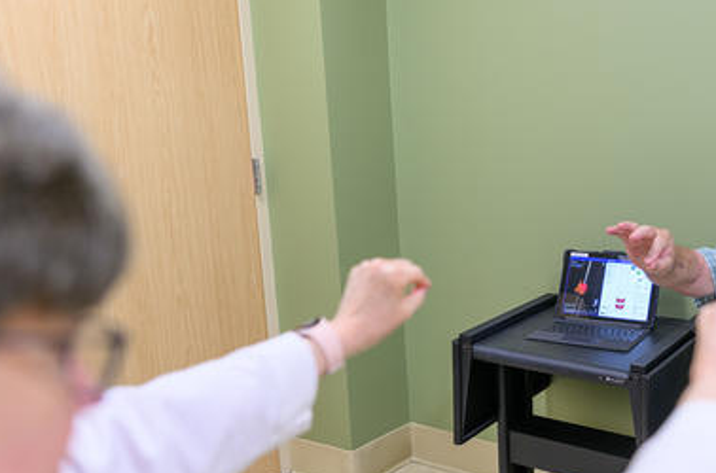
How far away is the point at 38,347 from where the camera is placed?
0.51 meters

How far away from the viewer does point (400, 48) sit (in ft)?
9.24

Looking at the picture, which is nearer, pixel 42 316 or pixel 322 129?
pixel 42 316

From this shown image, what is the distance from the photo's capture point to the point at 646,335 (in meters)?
2.07

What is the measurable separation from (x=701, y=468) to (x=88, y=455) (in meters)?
0.63

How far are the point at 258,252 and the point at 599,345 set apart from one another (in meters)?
1.39

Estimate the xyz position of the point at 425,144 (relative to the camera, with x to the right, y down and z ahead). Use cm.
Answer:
(26, -34, 280)

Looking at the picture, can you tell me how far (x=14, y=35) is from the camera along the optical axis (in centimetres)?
230

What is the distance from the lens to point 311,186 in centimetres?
277

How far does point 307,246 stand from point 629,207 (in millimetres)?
1178

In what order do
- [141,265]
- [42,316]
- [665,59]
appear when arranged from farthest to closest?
[141,265]
[665,59]
[42,316]

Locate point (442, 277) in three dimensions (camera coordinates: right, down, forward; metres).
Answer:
(0.33, 0.16, 2.83)

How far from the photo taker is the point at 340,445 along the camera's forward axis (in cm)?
289

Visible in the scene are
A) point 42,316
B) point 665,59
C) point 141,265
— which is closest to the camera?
point 42,316

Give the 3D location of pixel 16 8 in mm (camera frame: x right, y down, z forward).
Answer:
(-934, -633, 2297)

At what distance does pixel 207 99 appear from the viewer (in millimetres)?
2721

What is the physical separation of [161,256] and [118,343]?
2074 millimetres

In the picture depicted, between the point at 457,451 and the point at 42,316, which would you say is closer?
the point at 42,316

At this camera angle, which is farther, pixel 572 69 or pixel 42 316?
pixel 572 69

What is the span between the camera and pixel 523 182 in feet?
8.39

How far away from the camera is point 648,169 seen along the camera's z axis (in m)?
2.26

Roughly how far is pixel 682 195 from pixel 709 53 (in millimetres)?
425

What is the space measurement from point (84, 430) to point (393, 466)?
7.56 ft
